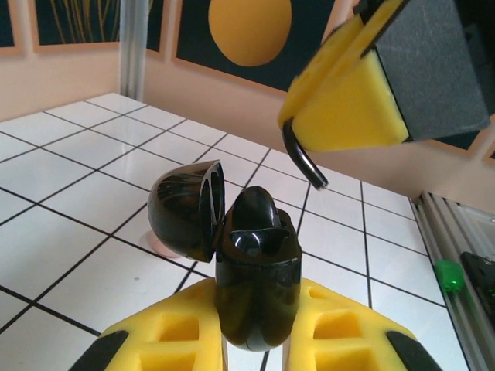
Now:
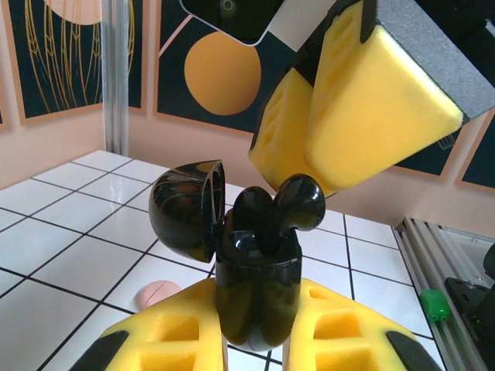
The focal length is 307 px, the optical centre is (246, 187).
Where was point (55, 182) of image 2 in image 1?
[67, 117]
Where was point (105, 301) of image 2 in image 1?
[115, 234]
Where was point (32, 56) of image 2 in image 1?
out of view
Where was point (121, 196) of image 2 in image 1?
[132, 140]
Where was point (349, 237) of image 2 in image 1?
[366, 203]
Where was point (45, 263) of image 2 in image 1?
[55, 193]
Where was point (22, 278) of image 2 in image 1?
[31, 204]
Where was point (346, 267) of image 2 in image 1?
[361, 230]
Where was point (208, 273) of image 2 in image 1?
hidden
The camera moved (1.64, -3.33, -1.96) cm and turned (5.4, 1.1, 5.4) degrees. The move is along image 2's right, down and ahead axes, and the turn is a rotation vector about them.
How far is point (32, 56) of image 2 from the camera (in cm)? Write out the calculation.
In image 1: out of view, so can't triangulate
Estimated depth ≈ 52.1 cm
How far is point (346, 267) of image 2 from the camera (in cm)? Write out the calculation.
In image 1: (361, 230)
Lens distortion: small
Without the rotation = (361, 230) rotated by (-5.4, -1.1, -5.4) degrees = (361, 249)
Parallax in y = 249 − 267 = -18 px
Pixels from centre = 249 − 187 = 62 px
Depth = (focal length × move down − pixels from centre × move ahead) / parallax = (307 × (-3.33) − 62 × (-1.96)) / (-18) = (-1022.31 − (-121.52)) / (-18) = -900.79 / (-18) = 50.0 cm
